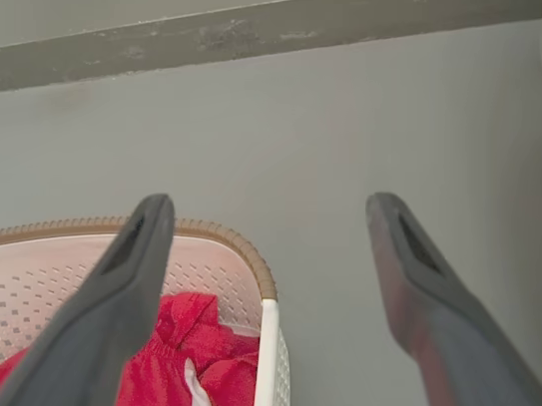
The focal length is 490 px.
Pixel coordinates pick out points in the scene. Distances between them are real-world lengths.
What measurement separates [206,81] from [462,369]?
579 mm

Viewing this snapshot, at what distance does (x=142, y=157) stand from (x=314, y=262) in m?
0.250

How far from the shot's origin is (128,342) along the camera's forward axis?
82 millimetres

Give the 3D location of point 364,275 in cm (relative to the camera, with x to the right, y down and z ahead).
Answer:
(8.2, 6.2, 43.0)

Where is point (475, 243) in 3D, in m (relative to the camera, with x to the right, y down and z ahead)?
(0.174, 0.034, 0.421)

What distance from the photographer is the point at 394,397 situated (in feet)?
1.230

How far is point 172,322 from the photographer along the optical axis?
1.295 feet

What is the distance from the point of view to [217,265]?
13.81 inches

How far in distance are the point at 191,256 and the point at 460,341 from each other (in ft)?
0.973

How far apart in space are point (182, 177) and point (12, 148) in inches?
10.54

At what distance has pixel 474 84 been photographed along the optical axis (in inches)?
20.04

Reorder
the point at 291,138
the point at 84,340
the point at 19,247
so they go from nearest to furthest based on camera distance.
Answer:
1. the point at 84,340
2. the point at 19,247
3. the point at 291,138

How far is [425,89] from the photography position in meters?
0.522

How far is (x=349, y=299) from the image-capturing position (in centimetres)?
42.1

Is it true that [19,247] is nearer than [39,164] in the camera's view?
Yes

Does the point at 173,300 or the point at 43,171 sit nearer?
the point at 173,300

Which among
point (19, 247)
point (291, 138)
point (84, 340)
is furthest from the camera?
point (291, 138)

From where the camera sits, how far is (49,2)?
26.64 inches

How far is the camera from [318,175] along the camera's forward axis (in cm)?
49.5

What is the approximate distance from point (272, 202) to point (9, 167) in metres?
0.363

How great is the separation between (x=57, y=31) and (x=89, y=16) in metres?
0.047

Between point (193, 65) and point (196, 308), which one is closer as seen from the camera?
point (196, 308)

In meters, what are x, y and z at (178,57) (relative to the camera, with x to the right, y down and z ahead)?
(-0.120, -0.192, 0.624)
